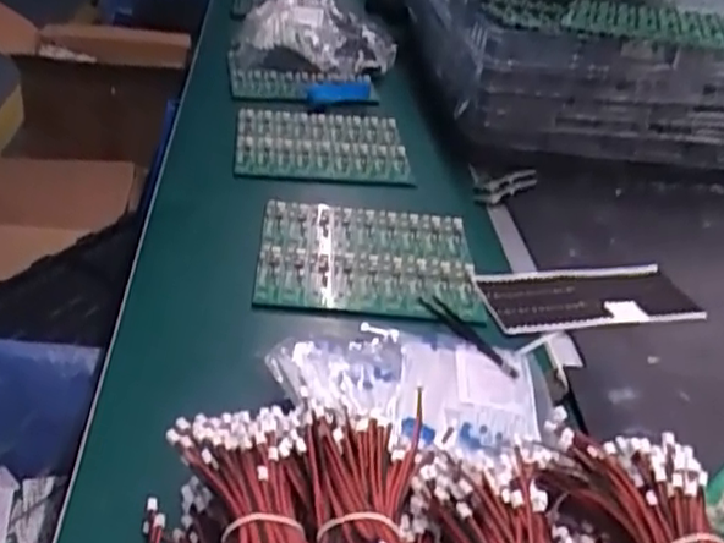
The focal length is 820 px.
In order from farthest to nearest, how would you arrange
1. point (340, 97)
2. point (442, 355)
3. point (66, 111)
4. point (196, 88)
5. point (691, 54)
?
point (66, 111), point (196, 88), point (340, 97), point (691, 54), point (442, 355)

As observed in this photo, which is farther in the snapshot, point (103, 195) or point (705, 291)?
point (103, 195)

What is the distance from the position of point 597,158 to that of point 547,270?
0.798 feet

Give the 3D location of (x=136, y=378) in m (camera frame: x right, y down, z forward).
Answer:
(-0.175, 0.083, 0.627)

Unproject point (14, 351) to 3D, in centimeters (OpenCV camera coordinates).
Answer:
(-35.3, 8.1, 81.6)

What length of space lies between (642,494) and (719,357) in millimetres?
269

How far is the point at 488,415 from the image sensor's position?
0.577m

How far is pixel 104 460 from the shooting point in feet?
1.796

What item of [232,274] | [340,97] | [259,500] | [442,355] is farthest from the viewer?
[340,97]

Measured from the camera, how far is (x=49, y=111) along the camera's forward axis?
1624 millimetres

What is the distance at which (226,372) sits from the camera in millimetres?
612

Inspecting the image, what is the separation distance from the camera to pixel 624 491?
45.6 centimetres

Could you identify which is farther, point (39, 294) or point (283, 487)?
point (39, 294)

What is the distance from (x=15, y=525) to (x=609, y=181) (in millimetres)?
743

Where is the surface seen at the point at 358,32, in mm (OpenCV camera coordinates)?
(-5, -338, 1156)

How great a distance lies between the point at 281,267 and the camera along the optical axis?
72.5cm

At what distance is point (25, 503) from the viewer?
2.856 feet

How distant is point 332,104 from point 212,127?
15.7 cm

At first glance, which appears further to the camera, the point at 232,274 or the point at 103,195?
the point at 103,195

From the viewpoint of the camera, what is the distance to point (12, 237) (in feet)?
4.914

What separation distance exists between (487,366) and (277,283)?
0.196 metres

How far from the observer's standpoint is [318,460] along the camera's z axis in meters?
0.439

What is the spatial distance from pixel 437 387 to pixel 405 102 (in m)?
0.584
